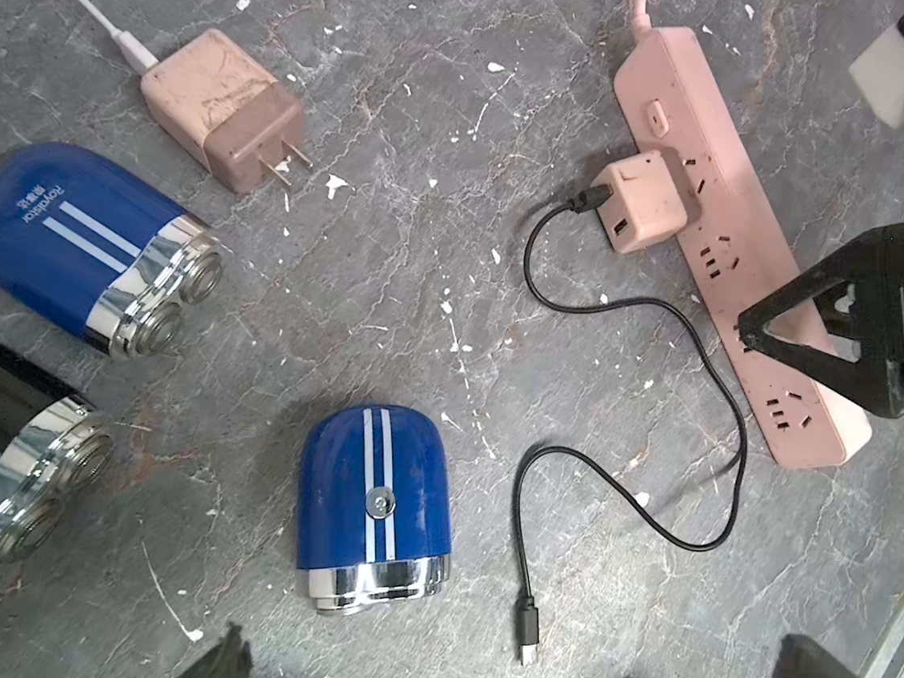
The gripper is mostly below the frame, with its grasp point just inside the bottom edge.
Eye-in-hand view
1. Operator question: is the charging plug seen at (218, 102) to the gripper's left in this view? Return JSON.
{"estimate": true}
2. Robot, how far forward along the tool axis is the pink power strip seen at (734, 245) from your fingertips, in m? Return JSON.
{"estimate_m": 0.209}
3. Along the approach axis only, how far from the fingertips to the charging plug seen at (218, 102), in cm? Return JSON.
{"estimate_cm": 16.7}
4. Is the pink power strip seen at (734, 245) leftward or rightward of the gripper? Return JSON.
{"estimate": "right"}
